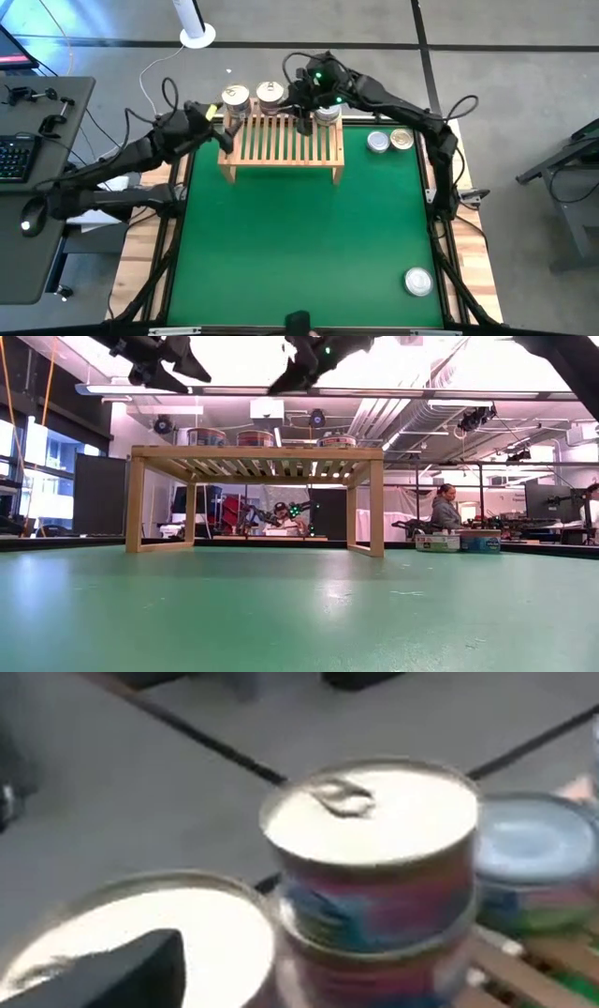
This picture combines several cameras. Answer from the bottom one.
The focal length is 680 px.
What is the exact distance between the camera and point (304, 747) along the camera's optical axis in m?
2.975

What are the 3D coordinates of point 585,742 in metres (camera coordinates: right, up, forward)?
(1.186, 0.408, 2.680)

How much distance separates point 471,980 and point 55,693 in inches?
156.97

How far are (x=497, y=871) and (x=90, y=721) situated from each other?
137.22 inches

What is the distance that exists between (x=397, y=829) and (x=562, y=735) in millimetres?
2765

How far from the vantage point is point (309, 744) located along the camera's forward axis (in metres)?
3.010

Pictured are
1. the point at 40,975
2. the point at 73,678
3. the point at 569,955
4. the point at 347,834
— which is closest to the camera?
the point at 40,975

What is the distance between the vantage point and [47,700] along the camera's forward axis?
3879mm

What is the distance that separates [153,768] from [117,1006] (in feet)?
9.806

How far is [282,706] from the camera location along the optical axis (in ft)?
11.232

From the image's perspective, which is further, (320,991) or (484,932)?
(484,932)

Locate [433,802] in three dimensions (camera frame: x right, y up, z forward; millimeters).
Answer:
(55, 15, 270)

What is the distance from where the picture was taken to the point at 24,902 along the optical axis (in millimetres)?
2284

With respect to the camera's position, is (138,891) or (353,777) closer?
(138,891)

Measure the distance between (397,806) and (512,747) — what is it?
261.3 cm

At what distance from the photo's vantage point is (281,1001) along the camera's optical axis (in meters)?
0.204

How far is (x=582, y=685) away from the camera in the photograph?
3.145m

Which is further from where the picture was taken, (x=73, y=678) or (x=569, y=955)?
(x=73, y=678)

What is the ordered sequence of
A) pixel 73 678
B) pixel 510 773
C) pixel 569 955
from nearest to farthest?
pixel 569 955 < pixel 510 773 < pixel 73 678

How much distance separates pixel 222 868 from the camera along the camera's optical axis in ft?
7.517

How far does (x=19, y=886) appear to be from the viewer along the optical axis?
93.37 inches

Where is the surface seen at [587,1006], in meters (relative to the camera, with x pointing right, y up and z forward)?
(0.123, -0.071, 0.275)

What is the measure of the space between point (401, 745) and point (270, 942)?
2748mm
